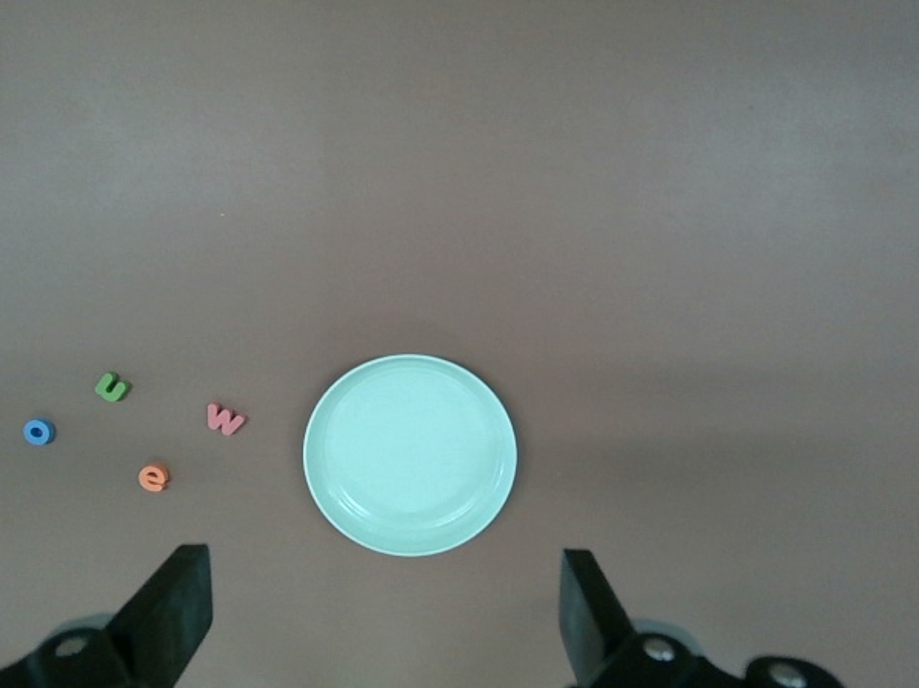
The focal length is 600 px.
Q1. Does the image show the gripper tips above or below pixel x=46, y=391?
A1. below

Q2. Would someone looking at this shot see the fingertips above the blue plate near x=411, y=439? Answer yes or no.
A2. no

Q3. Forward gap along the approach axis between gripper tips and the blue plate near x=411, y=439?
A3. 40.2 centimeters

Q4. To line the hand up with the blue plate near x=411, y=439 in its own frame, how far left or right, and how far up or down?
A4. left 0.3 centimeters, then down 7.7 centimeters

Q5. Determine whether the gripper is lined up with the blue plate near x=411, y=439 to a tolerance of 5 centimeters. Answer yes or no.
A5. no

